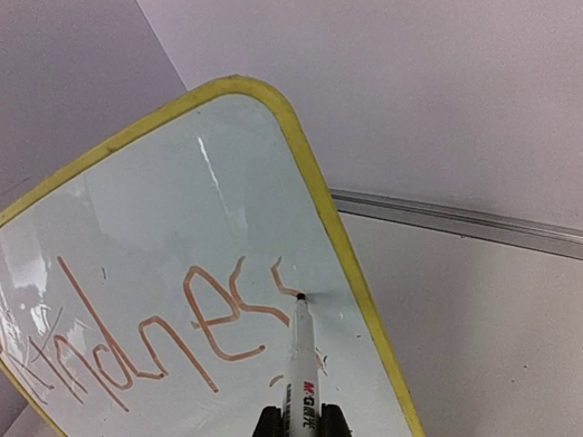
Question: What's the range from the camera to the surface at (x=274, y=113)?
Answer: around 11.9cm

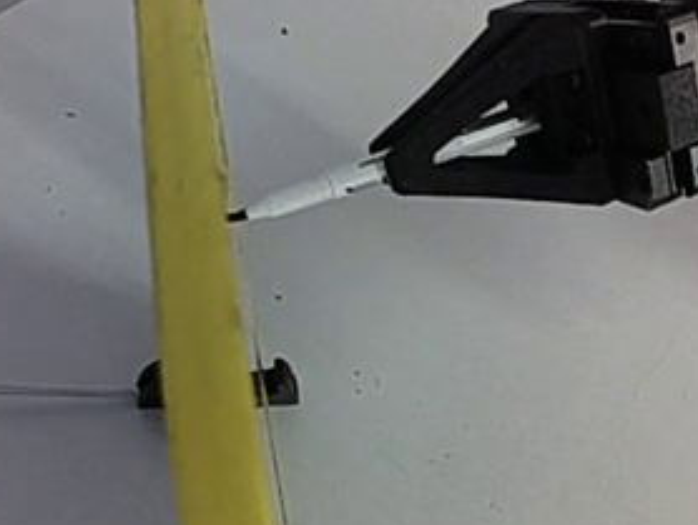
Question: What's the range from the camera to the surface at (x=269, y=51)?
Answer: around 55.1cm

